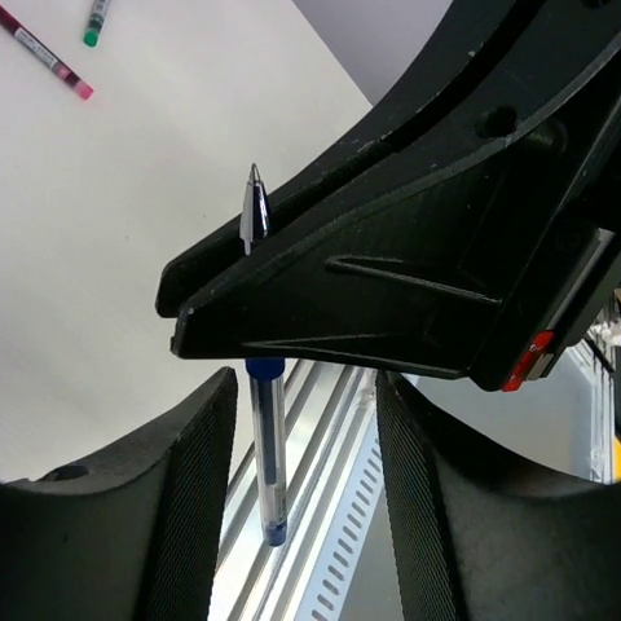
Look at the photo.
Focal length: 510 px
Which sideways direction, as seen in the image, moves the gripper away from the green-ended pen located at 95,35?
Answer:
right
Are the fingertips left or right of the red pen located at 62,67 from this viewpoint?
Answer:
right
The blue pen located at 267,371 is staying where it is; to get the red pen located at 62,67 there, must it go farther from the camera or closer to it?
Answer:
closer
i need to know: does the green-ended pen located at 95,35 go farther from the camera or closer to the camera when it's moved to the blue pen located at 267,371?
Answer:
closer
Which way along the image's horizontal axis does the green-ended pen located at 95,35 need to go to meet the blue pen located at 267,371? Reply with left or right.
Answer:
right
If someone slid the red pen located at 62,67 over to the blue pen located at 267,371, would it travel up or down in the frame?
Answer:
down
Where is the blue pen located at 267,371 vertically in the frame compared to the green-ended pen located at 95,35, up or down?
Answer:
down
